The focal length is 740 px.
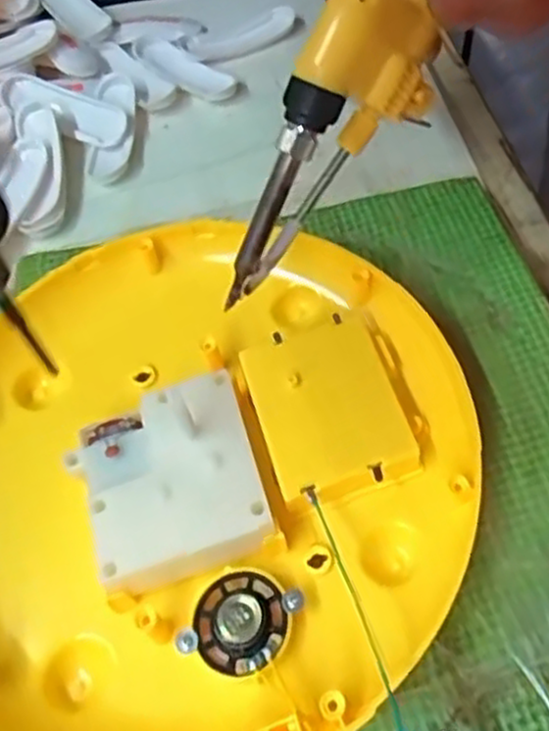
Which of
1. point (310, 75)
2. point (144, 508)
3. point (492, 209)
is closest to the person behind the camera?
point (310, 75)

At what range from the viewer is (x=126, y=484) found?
243 mm

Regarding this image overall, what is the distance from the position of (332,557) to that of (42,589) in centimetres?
9.3

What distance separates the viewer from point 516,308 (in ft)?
0.990

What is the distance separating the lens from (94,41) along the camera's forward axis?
41.1 cm

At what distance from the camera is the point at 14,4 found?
41.4 cm

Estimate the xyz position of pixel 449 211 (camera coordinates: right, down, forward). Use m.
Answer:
(0.080, -0.071, 0.326)

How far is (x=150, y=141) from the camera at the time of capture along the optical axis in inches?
15.35

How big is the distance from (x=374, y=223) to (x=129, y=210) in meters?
0.123

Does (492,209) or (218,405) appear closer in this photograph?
(218,405)

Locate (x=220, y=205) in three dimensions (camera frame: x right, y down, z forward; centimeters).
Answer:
(-2.7, -8.1, 36.3)

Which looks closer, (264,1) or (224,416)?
(224,416)

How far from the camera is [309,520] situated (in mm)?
261

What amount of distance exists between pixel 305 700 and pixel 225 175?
9.54 inches

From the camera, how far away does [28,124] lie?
372 millimetres

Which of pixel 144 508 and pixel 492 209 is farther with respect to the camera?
pixel 492 209

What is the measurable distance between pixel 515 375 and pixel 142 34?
0.290 meters

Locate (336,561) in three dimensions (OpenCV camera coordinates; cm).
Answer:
(2.1, 6.2, 25.3)

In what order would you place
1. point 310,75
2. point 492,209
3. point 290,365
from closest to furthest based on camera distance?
point 310,75, point 290,365, point 492,209

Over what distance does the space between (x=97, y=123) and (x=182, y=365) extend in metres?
0.161

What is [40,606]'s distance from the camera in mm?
256

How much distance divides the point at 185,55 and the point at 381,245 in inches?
7.17

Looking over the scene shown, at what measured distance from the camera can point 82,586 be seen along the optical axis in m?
0.261
